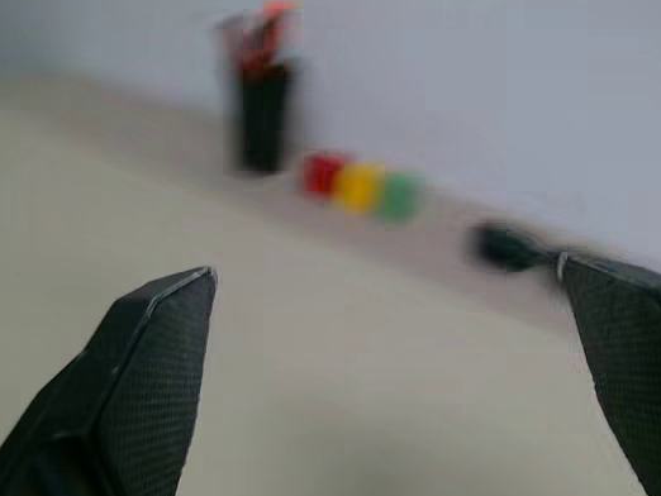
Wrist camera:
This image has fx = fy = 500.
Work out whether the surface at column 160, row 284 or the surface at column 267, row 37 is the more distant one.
surface at column 267, row 37

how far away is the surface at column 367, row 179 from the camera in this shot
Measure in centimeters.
53.9

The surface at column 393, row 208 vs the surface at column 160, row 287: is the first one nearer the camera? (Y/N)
N.

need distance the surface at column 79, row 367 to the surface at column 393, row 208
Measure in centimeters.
49.1

